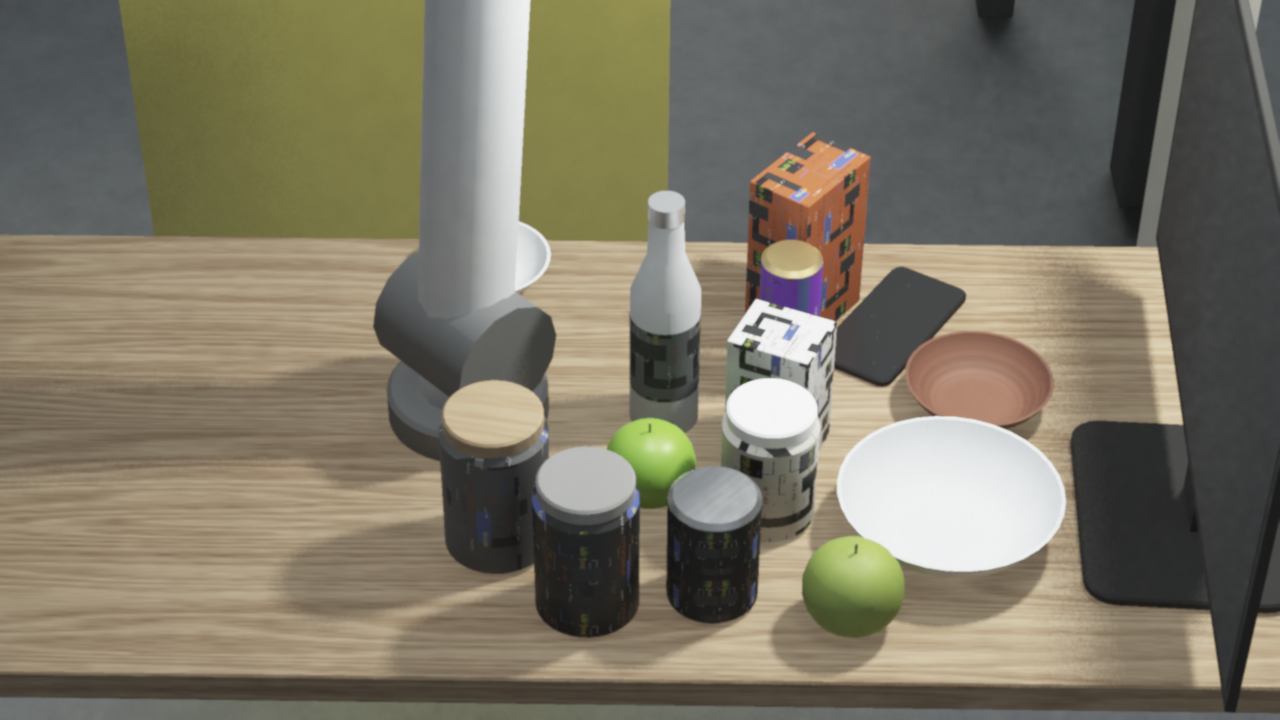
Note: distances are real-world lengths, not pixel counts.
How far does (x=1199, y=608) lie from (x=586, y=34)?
1457 millimetres

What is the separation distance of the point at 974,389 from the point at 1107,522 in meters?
0.199

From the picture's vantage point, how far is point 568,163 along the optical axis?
3362mm

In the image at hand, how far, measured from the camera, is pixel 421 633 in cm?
200.0

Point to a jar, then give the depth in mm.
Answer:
[491,474], 1973 mm

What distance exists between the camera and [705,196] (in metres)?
3.952

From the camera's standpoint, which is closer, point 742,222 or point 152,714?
point 152,714

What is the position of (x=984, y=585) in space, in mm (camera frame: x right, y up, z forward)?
(280, -183, 2043)

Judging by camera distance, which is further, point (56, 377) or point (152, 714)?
point (152, 714)

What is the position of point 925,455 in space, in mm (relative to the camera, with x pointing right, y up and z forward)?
(242, -81, 2134)

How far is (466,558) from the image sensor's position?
6.698 feet

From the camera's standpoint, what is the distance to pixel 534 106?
3305mm

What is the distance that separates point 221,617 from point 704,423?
457mm

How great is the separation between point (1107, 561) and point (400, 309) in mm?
622

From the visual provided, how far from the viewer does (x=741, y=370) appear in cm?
209.7

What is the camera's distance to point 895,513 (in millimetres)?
2102

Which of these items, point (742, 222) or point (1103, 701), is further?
point (742, 222)

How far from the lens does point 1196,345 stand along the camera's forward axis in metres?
2.030
